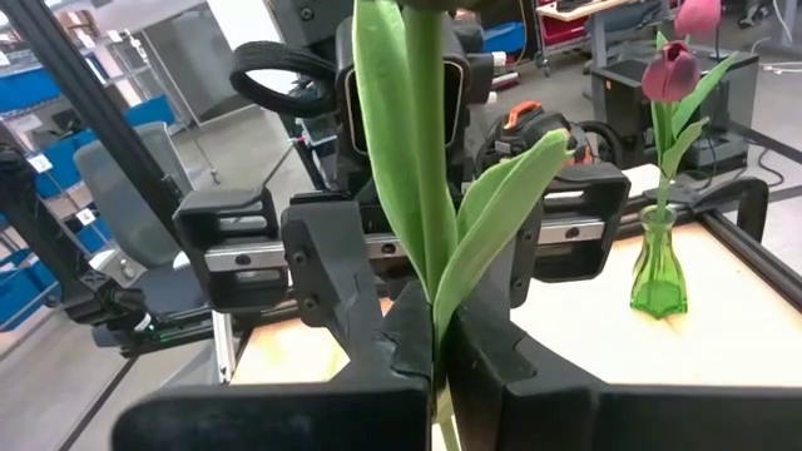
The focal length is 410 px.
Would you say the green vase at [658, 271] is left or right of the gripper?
Right.
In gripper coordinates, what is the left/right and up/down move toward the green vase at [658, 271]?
27.3 centimeters to the right and 14.7 centimeters down.
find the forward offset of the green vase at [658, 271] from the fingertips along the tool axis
Approx. 30.7 centimeters.
